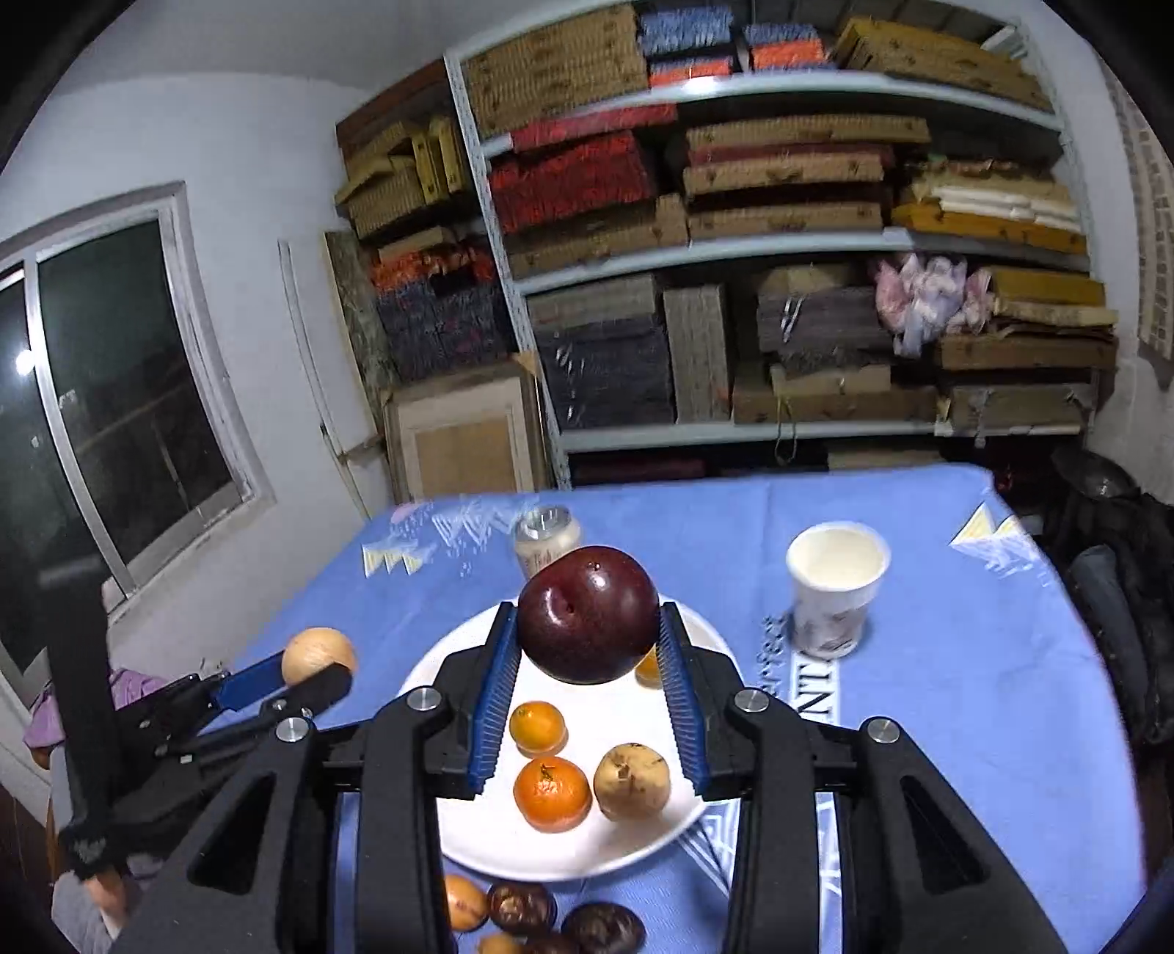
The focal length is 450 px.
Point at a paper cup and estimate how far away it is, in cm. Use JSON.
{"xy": [837, 564], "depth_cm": 28.7}
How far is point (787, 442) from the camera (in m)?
1.225
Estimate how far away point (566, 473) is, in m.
1.505
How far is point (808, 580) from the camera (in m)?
0.269
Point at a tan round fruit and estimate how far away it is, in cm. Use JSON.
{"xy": [629, 783], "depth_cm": 21.6}
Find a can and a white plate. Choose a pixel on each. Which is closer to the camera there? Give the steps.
Can: pixel (544, 534), depth ≈ 39.3 cm
White plate: pixel (486, 836), depth ≈ 22.4 cm
Depths: 22.4 < 39.3
Closer to the camera: white plate
